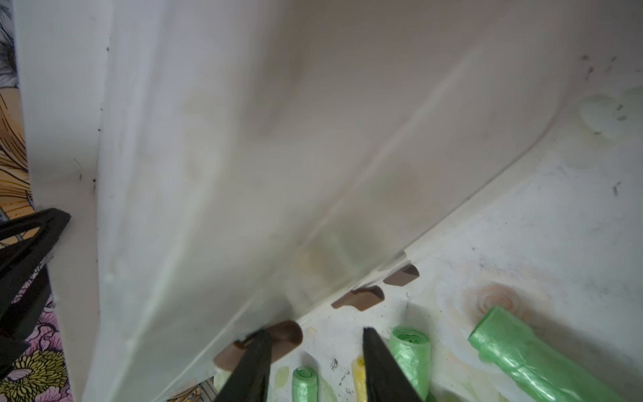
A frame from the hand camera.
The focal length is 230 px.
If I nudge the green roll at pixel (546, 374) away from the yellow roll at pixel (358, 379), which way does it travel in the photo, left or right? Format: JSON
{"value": "right"}
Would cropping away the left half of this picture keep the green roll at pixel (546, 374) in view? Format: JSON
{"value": "yes"}
